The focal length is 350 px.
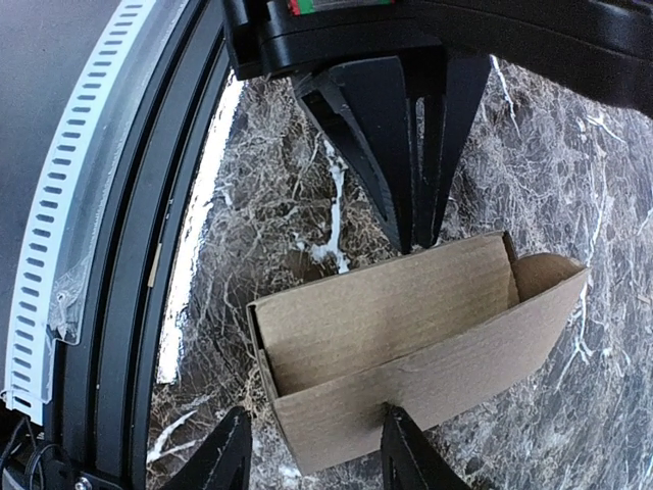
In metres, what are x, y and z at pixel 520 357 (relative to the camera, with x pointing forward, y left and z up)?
(0.111, -0.076, -0.042)

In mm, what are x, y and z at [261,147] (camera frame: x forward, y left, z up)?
(228, 37, 66)

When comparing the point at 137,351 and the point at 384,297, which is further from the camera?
the point at 137,351

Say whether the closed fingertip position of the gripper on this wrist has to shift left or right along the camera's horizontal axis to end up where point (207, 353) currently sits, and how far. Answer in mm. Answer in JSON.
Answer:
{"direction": "left", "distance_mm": 70}

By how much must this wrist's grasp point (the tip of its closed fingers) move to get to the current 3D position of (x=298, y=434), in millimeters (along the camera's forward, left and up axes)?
(3, 6, -6)

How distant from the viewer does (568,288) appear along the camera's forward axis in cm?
9.8

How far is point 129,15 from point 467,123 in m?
0.293

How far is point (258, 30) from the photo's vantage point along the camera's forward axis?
79 mm

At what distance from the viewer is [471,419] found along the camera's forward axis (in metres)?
0.220

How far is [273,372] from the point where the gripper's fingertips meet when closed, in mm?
25

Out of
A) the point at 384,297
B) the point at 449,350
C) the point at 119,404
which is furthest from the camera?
the point at 119,404

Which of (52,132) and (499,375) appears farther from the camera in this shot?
(52,132)

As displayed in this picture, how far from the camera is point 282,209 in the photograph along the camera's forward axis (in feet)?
0.736

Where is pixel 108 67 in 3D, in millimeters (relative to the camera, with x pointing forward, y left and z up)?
(221, 166, 142)

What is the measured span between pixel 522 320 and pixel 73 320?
25.3 cm

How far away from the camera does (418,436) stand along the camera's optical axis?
0.242 ft

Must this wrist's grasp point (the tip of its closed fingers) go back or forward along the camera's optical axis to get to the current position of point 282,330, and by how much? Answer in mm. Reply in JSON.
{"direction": "forward", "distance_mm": 20}

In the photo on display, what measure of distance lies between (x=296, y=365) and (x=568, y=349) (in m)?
0.259

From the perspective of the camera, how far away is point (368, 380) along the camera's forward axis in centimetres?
9.3

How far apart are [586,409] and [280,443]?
275 mm

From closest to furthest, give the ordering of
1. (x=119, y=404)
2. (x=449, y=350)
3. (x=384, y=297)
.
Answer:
(x=449, y=350), (x=384, y=297), (x=119, y=404)

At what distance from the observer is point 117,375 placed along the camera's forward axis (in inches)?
7.78

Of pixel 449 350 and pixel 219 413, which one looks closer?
pixel 449 350

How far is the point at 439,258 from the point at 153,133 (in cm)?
20.7

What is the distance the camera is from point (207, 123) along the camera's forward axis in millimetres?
226

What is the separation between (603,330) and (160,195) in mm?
389

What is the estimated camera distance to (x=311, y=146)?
23.2 centimetres
